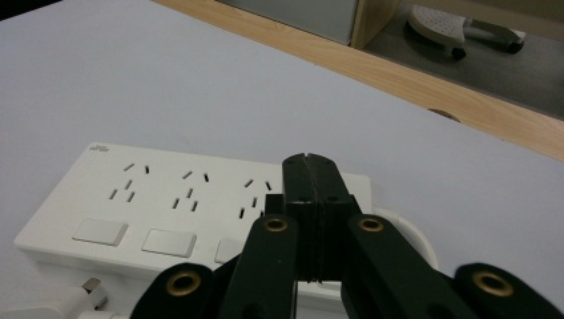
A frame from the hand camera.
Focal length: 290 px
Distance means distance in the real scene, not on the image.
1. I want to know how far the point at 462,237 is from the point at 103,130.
306 millimetres
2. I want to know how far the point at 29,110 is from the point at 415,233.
358 millimetres
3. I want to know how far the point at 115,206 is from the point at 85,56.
254 millimetres
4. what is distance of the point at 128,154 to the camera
213 millimetres
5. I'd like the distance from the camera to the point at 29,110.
279 millimetres
